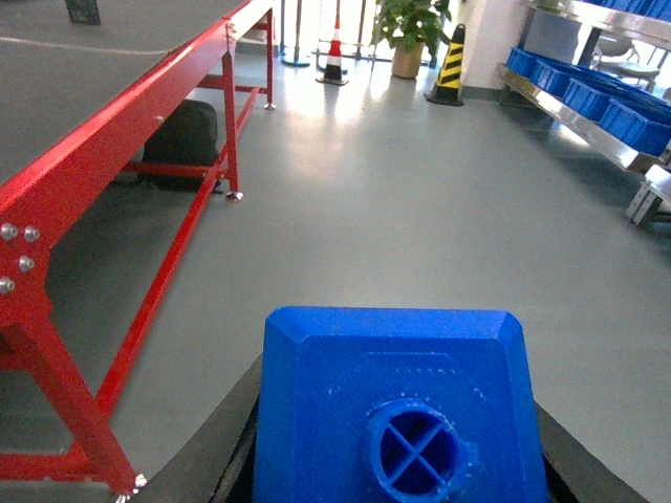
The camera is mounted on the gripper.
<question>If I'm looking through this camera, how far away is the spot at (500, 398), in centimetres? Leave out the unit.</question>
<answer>6.3</answer>
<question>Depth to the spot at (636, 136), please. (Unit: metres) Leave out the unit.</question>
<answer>2.165</answer>
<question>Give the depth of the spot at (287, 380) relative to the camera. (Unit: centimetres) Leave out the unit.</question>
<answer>5.9</answer>
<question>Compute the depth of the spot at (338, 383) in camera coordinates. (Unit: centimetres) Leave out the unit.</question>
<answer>6.5</answer>
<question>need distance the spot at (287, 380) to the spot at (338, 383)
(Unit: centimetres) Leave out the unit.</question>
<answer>0.9</answer>
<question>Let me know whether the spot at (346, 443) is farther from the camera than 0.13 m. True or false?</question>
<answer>False</answer>
